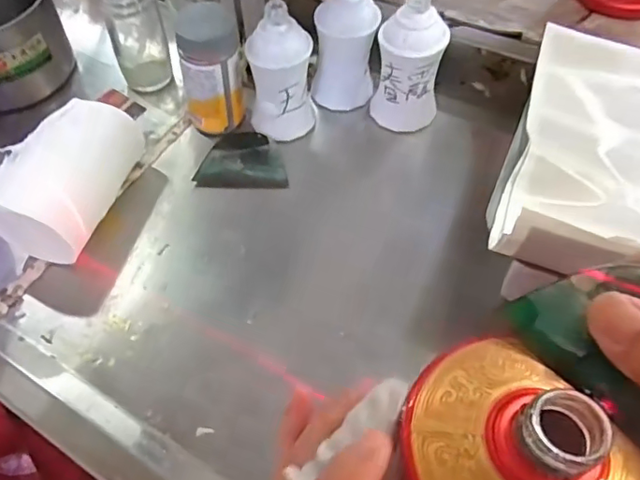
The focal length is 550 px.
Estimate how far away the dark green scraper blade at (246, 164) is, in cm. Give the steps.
Opposite edges: (192, 178), (288, 179)
Actual size ≈ 8.8 cm
Size in the image = √((288 - 192)² + (179 - 178)²) = 96 px
Distance = focal length × actual size / size in the image = 550 × 8.8 / 96 = 50.4 cm
